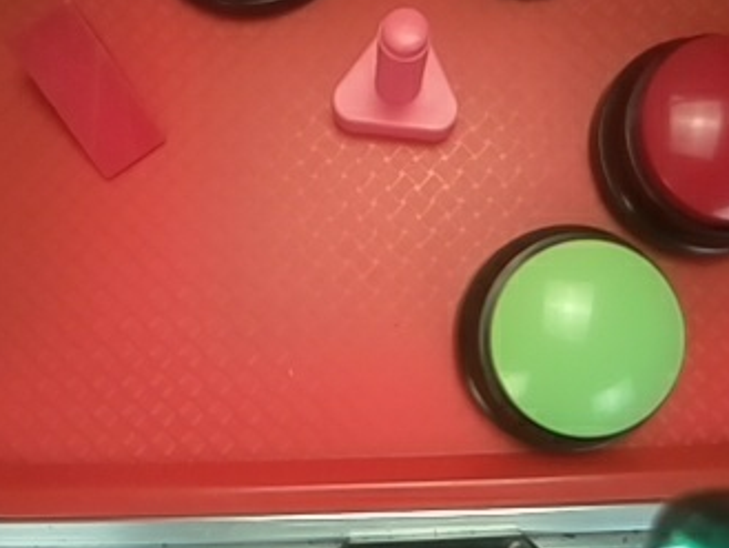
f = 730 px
**Question:** Camera-to-green button at x=583, y=331 range?
**Answer:** 25.9 centimeters.

**Question:** Give me the range from the camera to the red wedge at x=87, y=92.
**Answer:** 29.6 centimeters.

**Question:** What is the distance between the camera and the spot at x=594, y=349?
**Answer:** 25.8 centimeters.

**Question:** How far from the camera would you say the spot at x=193, y=154 is?
**Answer:** 30.3 centimeters.

**Question:** How much is the distance from the red wedge at x=87, y=92 to the green button at x=583, y=331?
**Answer:** 21.3 centimeters.

**Question:** distance camera the red-topped button at x=723, y=129
**Answer:** 26.7 centimeters.

